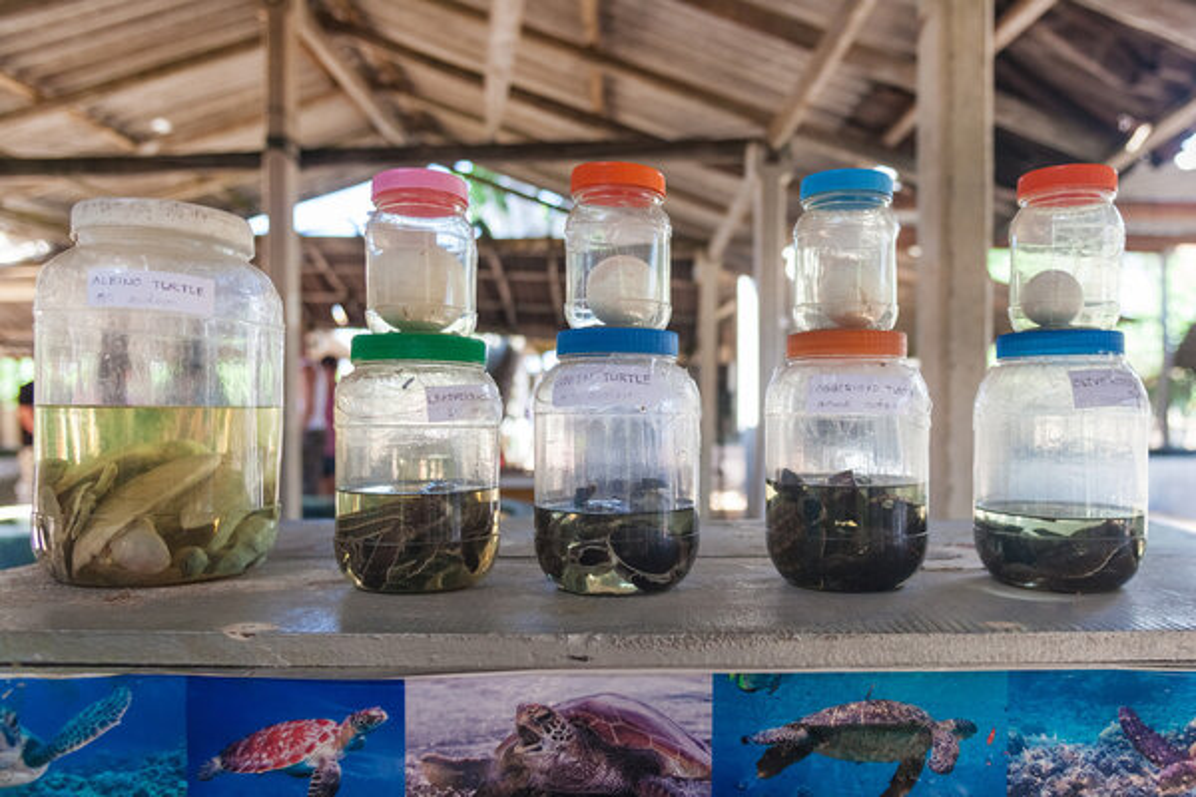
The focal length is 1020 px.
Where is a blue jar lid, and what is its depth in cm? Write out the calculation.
Pixel: (1061, 343)
Edges: (997, 345), (1125, 341)
Apparent size = √((1125 - 997)² + (345 - 341)²) = 128 px
Real size ≈ 8.5 cm
Depth = focal length × real size / apparent size = 1020 × 8.5 / 128 = 67.7 cm
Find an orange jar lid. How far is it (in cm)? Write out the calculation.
Pixel: (848, 343)
Edges: (788, 343), (905, 341)
Apparent size = √((905 - 788)² + (343 - 341)²) = 117 px
Real size ≈ 7.8 cm
Depth = focal length × real size / apparent size = 1020 × 7.8 / 117 = 68.0 cm
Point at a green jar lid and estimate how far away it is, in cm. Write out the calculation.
Pixel: (417, 347)
Edges: (353, 345), (485, 349)
Apparent size = √((485 - 353)² + (349 - 345)²) = 132 px
Real size ≈ 8.6 cm
Depth = focal length × real size / apparent size = 1020 × 8.6 / 132 = 66.5 cm
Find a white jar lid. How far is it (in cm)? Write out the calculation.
Pixel: (164, 220)
Edges: (72, 208), (252, 232)
Apparent size = √((252 - 72)² + (232 - 208)²) = 182 px
Real size ≈ 12.5 cm
Depth = focal length × real size / apparent size = 1020 × 12.5 / 182 = 70.1 cm
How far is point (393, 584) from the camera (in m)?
0.687
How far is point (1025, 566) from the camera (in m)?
0.694
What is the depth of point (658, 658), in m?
0.598
